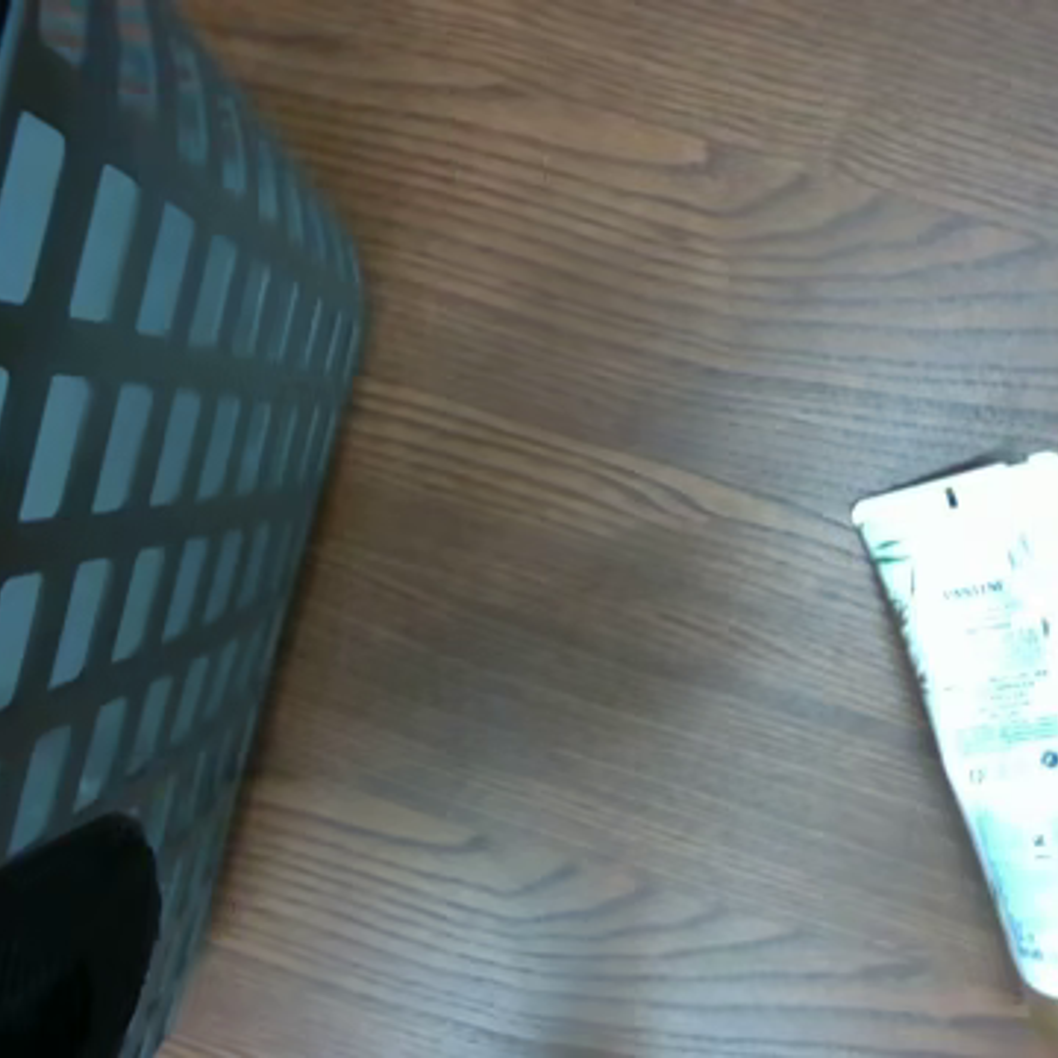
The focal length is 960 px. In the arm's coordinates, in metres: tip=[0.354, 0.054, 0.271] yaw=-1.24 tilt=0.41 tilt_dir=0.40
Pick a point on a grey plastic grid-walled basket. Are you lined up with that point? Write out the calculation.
Grey plastic grid-walled basket: pixel (77, 539)
Spot straight below the gripper: (657, 587)
Error right in the picture ~ -0.108 m
Error up in the picture ~ 0.027 m
Picture right, in the arm's axes = (cos(yaw), sin(yaw)) = (cos(-1.24), sin(-1.24)) = (0.325, -0.946)
Picture up, in the arm's axes = (-sin(yaw), cos(yaw)) = (0.946, 0.325)
Move = error right * picture right + error up * picture up = -0.108 * (0.325, -0.946) + 0.027 * (0.946, 0.325) = (-0.010, 0.111) m
Target = tip + move = (0.354, 0.054) + (-0.010, 0.111) = (0.344, 0.165) m
Distance to move = sqrt((-0.010)**2 + 0.111**2) = 0.111 m
Lined up (within 0.02 m)? 0.111 >= 0.02, so no
